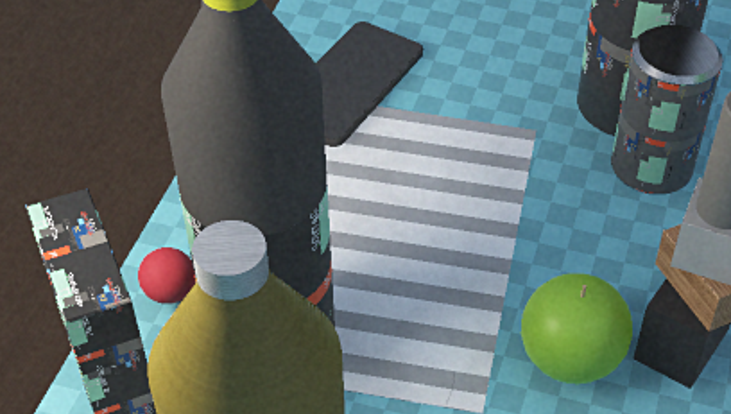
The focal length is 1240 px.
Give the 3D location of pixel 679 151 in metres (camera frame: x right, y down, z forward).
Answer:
(0.237, -0.042, 0.919)

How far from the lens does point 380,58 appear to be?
1057mm

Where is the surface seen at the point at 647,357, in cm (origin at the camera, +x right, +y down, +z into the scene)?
(19.5, 10.4, 84.0)

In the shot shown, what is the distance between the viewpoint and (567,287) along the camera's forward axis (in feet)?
2.654

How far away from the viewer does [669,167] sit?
3.053 ft

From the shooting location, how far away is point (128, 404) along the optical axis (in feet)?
2.346

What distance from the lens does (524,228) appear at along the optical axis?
93.6 centimetres

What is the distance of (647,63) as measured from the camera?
879 millimetres

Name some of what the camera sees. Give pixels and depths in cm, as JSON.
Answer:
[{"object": "ball", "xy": [165, 275], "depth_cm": 86.4}, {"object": "phone", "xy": [361, 76], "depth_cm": 104.1}]

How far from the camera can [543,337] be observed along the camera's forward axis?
801 mm

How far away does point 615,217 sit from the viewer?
94.2 cm
